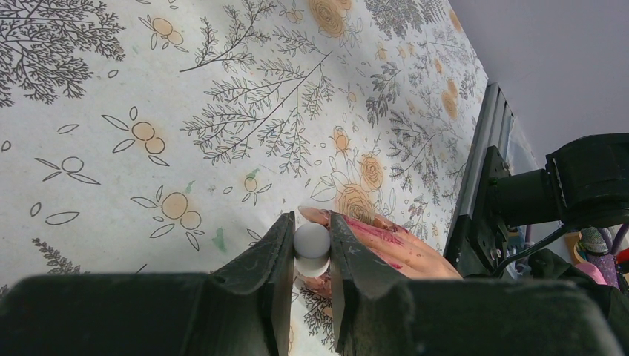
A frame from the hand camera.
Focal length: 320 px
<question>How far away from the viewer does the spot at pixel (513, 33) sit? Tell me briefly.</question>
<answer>Measured from the camera, the spot at pixel (513, 33) is 0.553 m away.</answer>
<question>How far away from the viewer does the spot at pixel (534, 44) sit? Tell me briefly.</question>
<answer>Measured from the camera, the spot at pixel (534, 44) is 0.551 m away.</answer>
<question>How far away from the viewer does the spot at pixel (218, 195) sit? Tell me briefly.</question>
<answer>Measured from the camera, the spot at pixel (218, 195) is 0.161 m away.</answer>
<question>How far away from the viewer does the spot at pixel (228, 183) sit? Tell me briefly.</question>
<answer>Measured from the camera, the spot at pixel (228, 183) is 0.167 m away.</answer>
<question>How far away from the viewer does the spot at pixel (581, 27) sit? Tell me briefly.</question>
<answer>Measured from the camera, the spot at pixel (581, 27) is 0.510 m away.</answer>
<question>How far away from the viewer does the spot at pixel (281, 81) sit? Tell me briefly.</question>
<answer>Measured from the camera, the spot at pixel (281, 81) is 0.214 m away.</answer>
